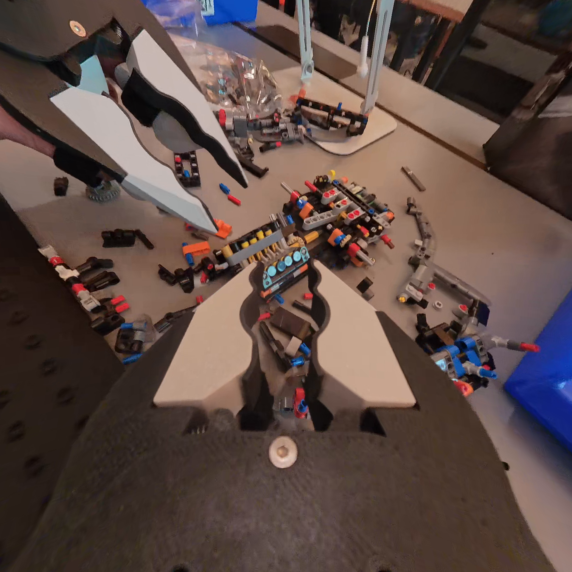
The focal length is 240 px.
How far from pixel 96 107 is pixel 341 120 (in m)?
0.342

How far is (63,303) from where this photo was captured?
163 millimetres

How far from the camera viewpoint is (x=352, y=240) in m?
0.216

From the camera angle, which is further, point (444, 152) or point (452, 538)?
point (444, 152)

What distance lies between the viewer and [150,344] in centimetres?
17.5

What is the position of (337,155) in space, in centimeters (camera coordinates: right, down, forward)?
(7.1, -17.8, 32.6)

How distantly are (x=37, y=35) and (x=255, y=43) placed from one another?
1.731 feet

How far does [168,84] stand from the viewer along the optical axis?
0.488ft

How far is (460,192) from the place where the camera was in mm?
323

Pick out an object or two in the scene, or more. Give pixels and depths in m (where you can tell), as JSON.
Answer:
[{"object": "blue box", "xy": [548, 380], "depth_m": 0.149}, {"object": "model", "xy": [309, 229], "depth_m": 0.227}, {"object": "grey gear", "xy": [103, 190]}]

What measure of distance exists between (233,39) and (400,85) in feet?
1.116

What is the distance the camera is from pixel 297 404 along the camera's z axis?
15.0 cm

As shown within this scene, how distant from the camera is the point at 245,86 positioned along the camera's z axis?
31.4 cm

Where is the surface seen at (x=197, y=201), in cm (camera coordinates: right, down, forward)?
(-5.9, -5.7, 16.2)

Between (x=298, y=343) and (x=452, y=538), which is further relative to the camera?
(x=298, y=343)

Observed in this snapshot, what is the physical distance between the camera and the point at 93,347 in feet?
0.506

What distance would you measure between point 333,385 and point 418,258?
0.211 m
